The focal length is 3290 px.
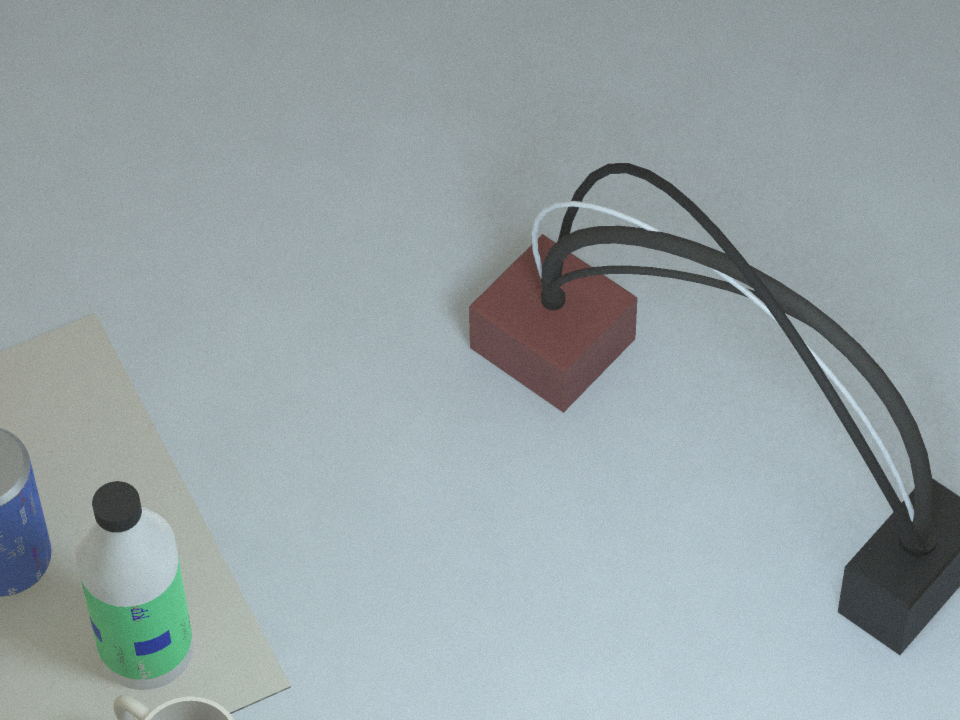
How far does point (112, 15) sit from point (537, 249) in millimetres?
462

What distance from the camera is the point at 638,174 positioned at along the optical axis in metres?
2.113

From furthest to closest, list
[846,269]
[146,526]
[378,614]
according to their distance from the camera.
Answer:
[846,269], [378,614], [146,526]

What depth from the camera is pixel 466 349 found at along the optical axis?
2.353m

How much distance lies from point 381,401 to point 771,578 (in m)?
0.306

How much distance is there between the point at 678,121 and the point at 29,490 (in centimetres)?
59.7

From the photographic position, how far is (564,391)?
229.8cm

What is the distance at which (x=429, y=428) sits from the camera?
2.317 meters

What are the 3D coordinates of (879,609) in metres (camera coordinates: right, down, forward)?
(0.266, 0.166, 2.185)

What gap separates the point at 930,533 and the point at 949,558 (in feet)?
0.068

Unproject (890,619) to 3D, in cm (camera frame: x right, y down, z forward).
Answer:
(27.3, 17.2, 218.4)

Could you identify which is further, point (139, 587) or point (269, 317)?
point (269, 317)

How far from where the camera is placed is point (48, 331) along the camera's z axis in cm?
236.7

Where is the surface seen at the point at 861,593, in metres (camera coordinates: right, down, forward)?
(0.254, 0.155, 2.187)

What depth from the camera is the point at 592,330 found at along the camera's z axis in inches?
90.26

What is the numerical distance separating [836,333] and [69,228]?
0.634m

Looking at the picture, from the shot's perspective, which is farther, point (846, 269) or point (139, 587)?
point (846, 269)

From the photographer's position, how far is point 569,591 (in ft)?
7.359

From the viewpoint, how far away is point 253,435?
7.598 ft

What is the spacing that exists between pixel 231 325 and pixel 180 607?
0.285m

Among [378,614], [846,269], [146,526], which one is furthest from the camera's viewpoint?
[846,269]

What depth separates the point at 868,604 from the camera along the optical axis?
7.188 feet
